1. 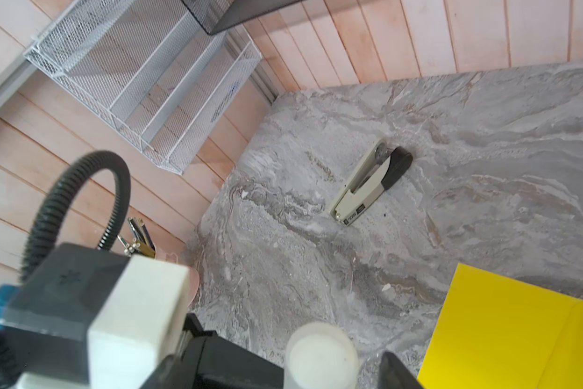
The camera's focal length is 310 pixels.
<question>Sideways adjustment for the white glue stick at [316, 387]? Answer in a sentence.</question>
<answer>With respect to the gripper tips, the lateral displacement of the white glue stick at [316, 387] is 1.4 centimetres to the right.</answer>
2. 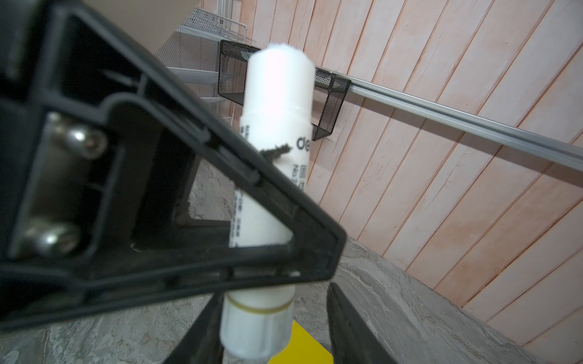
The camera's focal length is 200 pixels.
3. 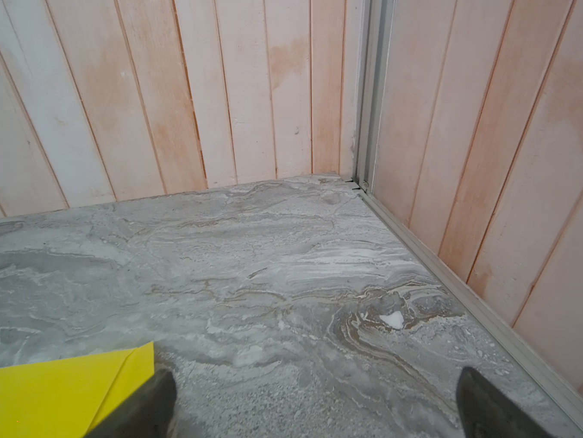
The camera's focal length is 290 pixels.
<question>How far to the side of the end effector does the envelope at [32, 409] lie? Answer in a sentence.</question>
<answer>The left/right displacement of the envelope at [32, 409] relative to the tool tip is 19.4 centimetres to the left.</answer>
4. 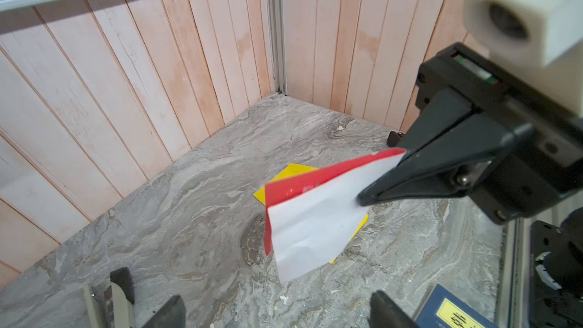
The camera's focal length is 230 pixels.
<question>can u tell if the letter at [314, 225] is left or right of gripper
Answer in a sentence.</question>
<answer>For alignment with the letter at [314, 225], the direction of travel is right.</answer>
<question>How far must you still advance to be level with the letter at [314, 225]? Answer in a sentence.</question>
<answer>Moving straight along its axis, the tool tip reaches the level of the letter at [314, 225] after 6.6 centimetres.</answer>
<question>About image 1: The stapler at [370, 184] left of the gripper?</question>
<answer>no</answer>
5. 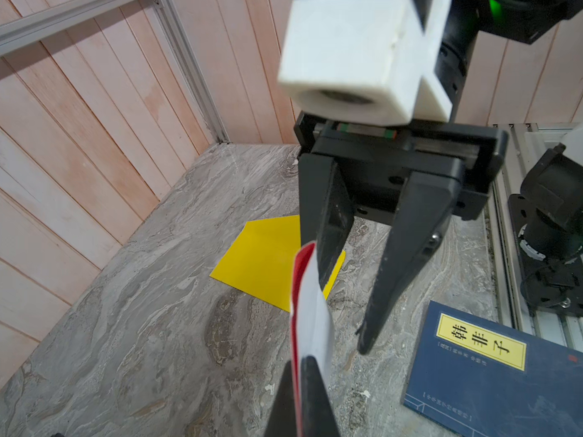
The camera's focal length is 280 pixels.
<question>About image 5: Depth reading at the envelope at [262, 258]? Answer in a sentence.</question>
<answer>The range from the camera to the envelope at [262, 258] is 51.4 centimetres.</answer>
